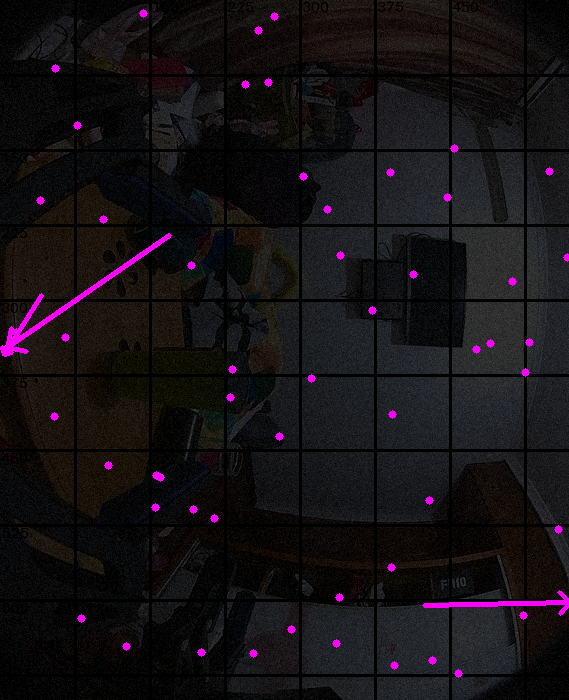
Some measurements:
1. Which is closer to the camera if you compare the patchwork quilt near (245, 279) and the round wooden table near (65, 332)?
The round wooden table.
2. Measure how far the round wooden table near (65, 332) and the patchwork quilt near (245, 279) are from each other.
Approx. 79.3 centimetres.
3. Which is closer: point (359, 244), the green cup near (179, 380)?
The green cup near (179, 380).
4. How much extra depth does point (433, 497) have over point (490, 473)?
Approx. 36.4 centimetres.
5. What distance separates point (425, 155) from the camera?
Approx. 138.7 centimetres.
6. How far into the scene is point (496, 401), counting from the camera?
Approx. 166.9 centimetres.
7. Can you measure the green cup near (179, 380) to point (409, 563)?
Approx. 165.0 centimetres.
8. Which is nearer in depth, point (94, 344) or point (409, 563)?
Point (94, 344).
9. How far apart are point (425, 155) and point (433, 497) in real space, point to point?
Approx. 292.4 centimetres.
